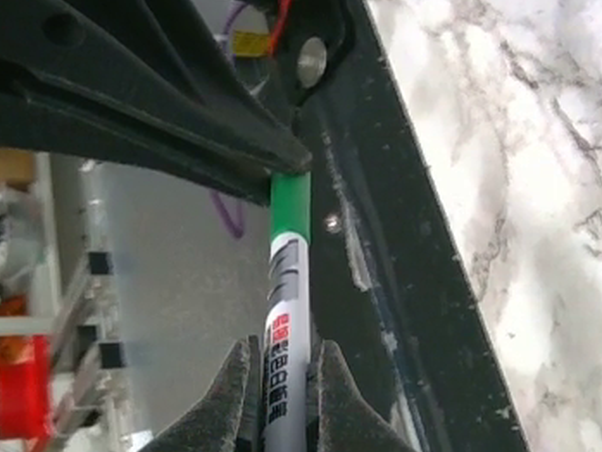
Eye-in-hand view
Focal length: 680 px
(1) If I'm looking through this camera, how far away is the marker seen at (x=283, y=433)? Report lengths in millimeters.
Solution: about 115 millimeters
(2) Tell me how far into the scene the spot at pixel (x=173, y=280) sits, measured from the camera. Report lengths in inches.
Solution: about 25 inches
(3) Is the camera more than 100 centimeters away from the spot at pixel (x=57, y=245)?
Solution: yep
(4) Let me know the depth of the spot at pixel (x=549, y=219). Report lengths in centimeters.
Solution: about 27 centimeters
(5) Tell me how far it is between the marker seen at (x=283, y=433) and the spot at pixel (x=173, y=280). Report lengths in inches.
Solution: about 21 inches
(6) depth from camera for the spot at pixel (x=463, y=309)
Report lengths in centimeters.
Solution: about 31 centimeters
